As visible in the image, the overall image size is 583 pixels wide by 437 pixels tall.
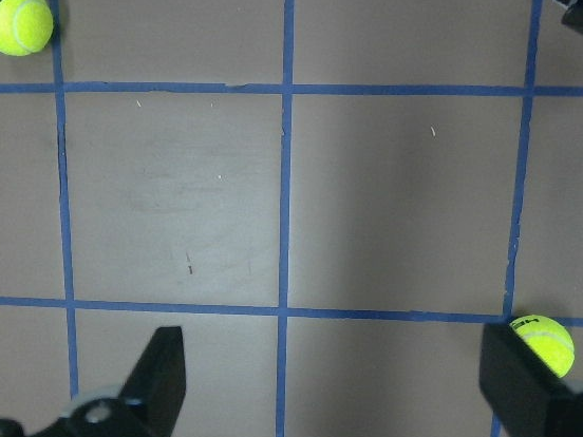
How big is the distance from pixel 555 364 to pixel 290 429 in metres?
0.284

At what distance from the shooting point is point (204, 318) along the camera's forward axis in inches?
21.38

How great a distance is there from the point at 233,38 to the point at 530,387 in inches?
17.74

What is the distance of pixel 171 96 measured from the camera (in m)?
0.504

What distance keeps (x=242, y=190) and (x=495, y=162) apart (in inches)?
10.20

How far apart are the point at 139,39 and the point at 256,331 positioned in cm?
32.8

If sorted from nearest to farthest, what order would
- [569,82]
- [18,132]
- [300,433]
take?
[569,82]
[18,132]
[300,433]

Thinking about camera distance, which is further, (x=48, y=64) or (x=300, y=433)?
(x=300, y=433)

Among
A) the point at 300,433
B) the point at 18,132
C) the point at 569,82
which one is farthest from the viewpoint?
the point at 300,433

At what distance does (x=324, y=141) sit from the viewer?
1.647 ft

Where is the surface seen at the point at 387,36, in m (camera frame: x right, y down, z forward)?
(0.093, -0.178, 0.481)

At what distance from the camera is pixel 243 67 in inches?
19.48

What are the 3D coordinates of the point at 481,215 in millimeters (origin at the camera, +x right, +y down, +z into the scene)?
(194, -3, 504)

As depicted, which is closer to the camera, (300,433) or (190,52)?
(190,52)

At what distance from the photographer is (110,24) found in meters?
0.496

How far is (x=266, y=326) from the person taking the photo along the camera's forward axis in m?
0.540

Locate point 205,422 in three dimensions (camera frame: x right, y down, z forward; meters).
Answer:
(-0.098, 0.232, 0.564)

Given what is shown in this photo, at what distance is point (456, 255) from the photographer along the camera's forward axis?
513mm

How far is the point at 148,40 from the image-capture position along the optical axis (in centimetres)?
49.6

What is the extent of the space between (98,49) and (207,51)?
11.2 cm

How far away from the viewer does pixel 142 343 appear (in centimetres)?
55.3

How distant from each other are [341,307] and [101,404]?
44.2 centimetres
